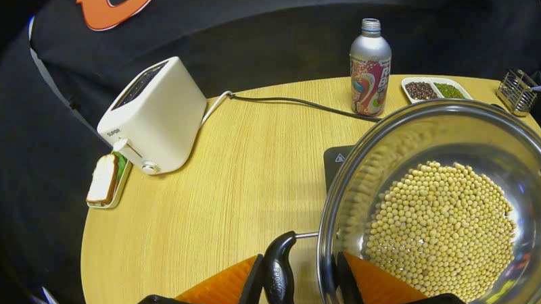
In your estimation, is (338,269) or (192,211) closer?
(338,269)

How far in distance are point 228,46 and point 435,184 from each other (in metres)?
0.516

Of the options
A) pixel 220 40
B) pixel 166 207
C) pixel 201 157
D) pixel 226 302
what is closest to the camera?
pixel 226 302

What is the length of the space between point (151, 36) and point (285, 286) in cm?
62.0

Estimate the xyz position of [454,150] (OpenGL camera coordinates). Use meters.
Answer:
(0.184, 0.005, -0.161)

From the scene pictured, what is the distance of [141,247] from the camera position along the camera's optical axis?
29.4 cm

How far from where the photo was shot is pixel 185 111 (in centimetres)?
39.3

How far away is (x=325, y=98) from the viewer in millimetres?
394

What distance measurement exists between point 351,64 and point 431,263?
11.74 inches

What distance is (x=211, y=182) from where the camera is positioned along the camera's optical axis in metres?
0.341

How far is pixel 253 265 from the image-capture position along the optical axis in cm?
12.0

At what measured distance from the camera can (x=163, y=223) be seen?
0.314 m

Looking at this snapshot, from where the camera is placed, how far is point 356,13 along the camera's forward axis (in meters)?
0.368

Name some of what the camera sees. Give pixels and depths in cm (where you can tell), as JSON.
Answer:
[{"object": "steel pot", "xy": [443, 217], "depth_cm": 14.3}, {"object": "cable", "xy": [310, 103]}, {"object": "black induction cooktop", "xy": [337, 164]}, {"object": "small tray", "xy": [114, 201]}, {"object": "white toaster", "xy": [153, 115], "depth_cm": 30.4}]

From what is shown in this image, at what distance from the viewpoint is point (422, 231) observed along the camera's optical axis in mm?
145

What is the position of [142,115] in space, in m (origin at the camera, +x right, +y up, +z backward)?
(-0.196, 0.064, -0.283)

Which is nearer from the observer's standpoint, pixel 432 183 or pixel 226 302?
pixel 226 302

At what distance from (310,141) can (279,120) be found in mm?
84
